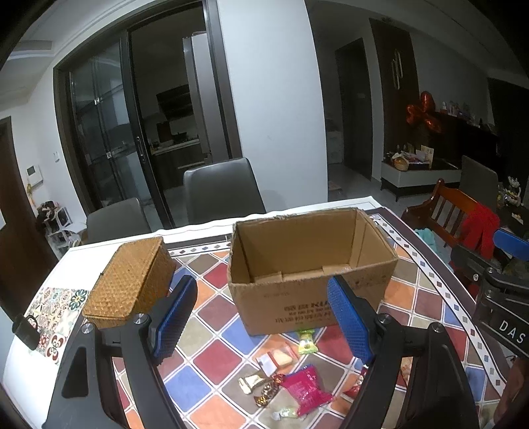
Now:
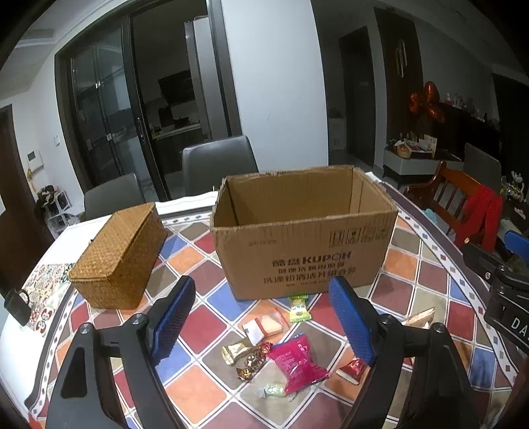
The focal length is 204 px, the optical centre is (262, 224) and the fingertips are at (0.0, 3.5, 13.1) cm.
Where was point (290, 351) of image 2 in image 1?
[300, 380]
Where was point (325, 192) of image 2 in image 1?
[329, 233]
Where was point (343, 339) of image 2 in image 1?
[346, 367]
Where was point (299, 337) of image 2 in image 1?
[307, 368]
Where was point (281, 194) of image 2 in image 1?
[288, 236]
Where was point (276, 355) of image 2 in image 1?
[288, 385]
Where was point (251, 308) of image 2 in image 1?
[263, 342]
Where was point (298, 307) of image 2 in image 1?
[305, 341]
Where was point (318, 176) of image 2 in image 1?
[323, 220]
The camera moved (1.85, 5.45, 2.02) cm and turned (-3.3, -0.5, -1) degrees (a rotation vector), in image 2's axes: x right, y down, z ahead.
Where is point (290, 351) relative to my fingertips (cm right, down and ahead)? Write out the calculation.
Match in image 1: (300, 380)
Lens distortion: too large to triangulate
Estimated depth ≈ 21.5 cm
Right of the camera ≈ 3.5 cm
Down from the camera ≈ 15.7 cm
From the fingertips = (right, down, depth) − fingertips = (3.5, 15.7, 21.5) − (0.0, 3.5, 13.1) = (3.5, 12.2, 8.4) cm
Between the fingers? no
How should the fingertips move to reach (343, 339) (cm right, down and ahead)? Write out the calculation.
Match in image 1: (346, 367)
Lens distortion: too large to triangulate
Estimated depth ≈ 23.2 cm
Right of the camera ≈ 11.3 cm
Down from the camera ≈ 15.9 cm
From the fingertips = (right, down, depth) − fingertips = (11.3, 15.9, 23.2) − (0.0, 3.5, 13.1) = (11.3, 12.4, 10.1) cm
Between the fingers? no
